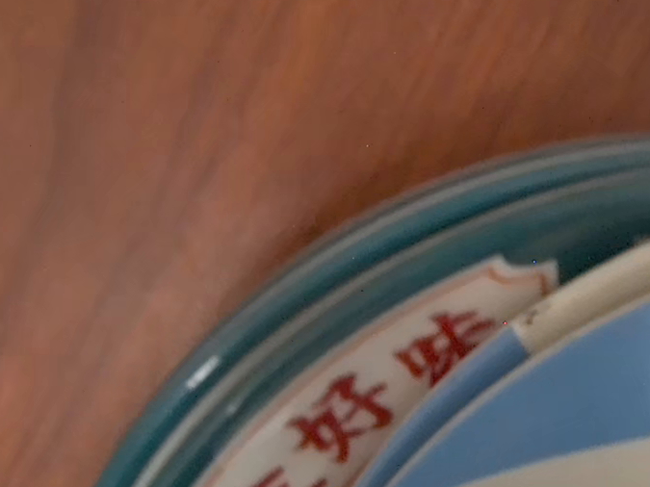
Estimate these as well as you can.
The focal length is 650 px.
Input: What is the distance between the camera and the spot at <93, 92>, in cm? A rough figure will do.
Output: 12 centimeters
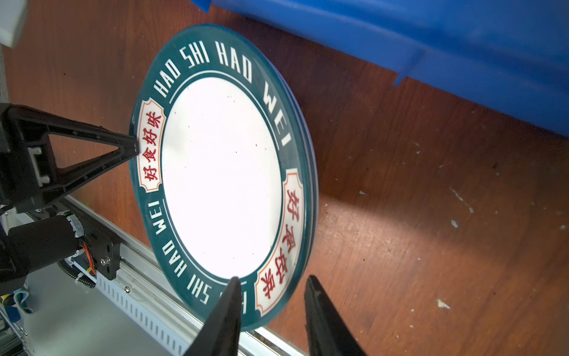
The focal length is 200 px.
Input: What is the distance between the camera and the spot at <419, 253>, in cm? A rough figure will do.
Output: 14 centimeters
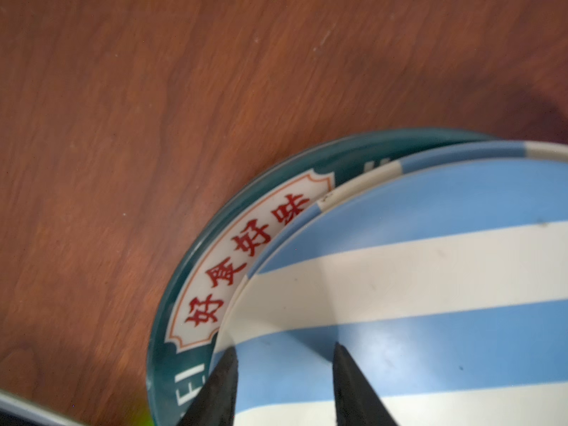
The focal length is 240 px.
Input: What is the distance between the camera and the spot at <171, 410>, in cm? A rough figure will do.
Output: 10 centimeters
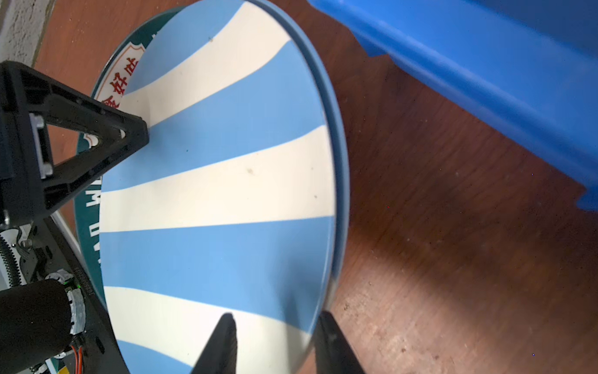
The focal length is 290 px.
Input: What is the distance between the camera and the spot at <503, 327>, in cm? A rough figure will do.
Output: 14 centimeters
